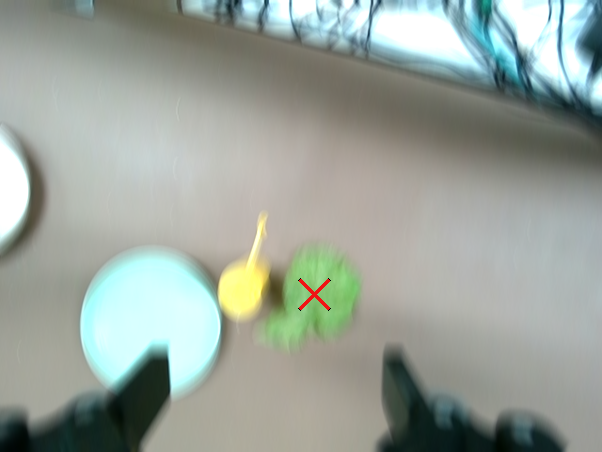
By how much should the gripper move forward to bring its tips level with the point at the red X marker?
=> approximately 35.7 cm
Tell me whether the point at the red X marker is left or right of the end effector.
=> right
